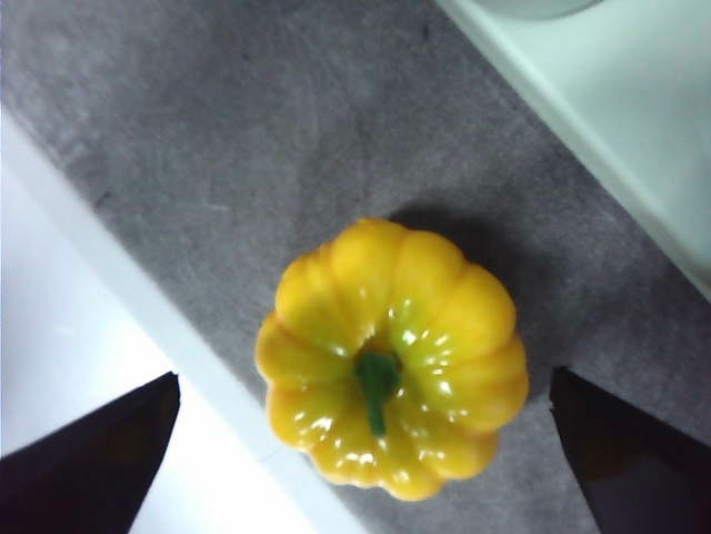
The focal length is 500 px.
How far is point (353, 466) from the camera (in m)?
0.131
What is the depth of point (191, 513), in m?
0.212
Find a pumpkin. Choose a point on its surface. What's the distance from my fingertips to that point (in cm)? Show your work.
Where the fingertips would meet: pixel (368, 385), depth ≈ 12.3 cm
Pumpkin: pixel (389, 356), depth ≈ 13.4 cm
Forward = object depth - fingertip depth = 13.4 - 12.3 = 1.1 cm
Right of the fingertips ≈ 0.6 cm
Down from the fingertips ≈ -0.5 cm
Distance = sqrt(forward^2 + right^2 + down^2) = sqrt(1.1^2 + 0.6^2 + (-0.5)^2) = 1.3 cm
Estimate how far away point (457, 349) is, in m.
0.131
